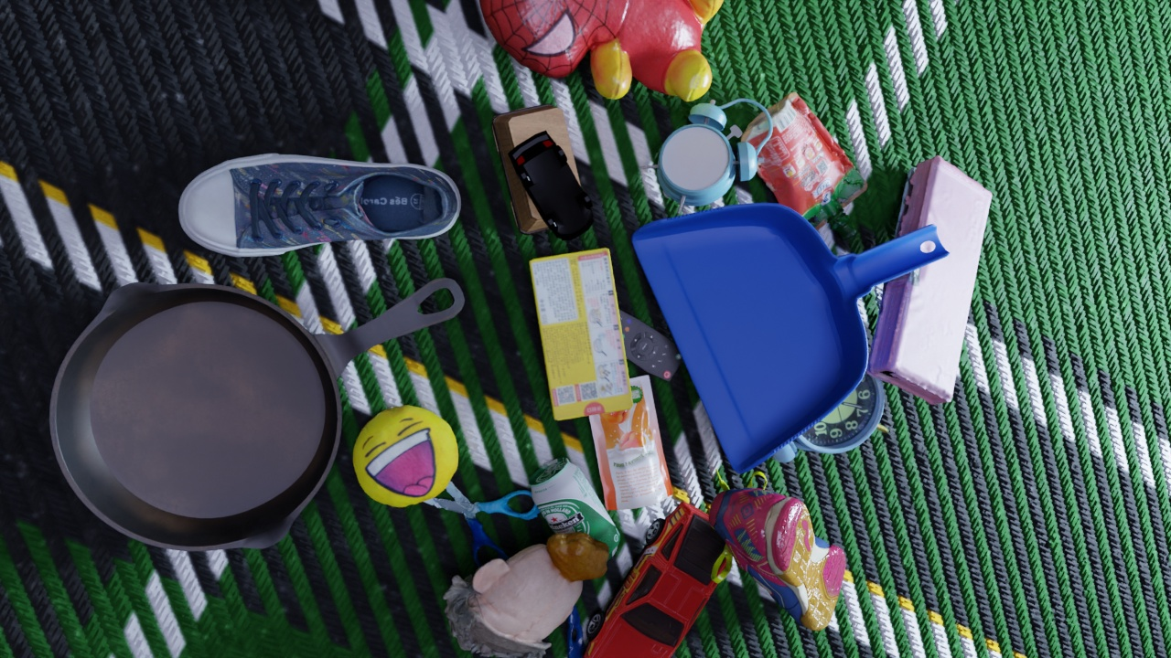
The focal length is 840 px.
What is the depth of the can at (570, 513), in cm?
79.5
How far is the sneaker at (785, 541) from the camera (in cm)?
80.5
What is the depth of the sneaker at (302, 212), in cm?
70.9
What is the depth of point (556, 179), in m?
0.688
